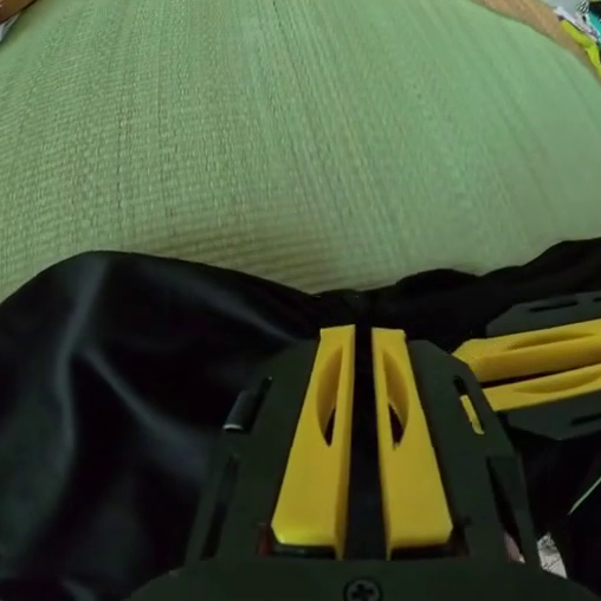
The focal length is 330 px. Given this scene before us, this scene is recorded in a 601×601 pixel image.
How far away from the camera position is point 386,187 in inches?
7.39

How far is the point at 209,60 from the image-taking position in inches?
7.49

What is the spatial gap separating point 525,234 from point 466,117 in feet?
0.344

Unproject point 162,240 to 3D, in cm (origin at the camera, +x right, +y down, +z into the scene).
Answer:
(-6.7, -3.0, 15.7)

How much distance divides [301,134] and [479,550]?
8.11 inches

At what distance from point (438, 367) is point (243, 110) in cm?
17.9

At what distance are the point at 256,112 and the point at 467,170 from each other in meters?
0.144

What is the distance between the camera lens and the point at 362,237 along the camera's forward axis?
0.176m

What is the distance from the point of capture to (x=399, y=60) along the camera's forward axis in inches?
8.83

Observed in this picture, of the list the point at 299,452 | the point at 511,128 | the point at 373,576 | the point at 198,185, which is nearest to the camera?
the point at 373,576

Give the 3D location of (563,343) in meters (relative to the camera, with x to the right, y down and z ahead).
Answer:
(0.108, 0.015, 0.109)

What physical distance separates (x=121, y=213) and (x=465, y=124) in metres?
0.239

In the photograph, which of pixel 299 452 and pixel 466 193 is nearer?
pixel 299 452

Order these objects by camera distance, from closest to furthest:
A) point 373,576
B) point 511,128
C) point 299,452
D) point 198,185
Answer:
point 373,576 → point 299,452 → point 198,185 → point 511,128

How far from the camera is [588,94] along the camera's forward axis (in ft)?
1.040

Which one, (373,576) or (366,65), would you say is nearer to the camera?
(373,576)

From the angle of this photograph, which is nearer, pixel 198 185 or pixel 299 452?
pixel 299 452

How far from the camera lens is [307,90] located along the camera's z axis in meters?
0.197

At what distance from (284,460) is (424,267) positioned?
0.141 meters

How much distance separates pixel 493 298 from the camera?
0.571 ft

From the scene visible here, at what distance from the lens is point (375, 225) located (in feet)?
0.589

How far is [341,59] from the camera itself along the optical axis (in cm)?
21.1

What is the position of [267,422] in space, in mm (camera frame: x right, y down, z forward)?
(-9, 31, 83)
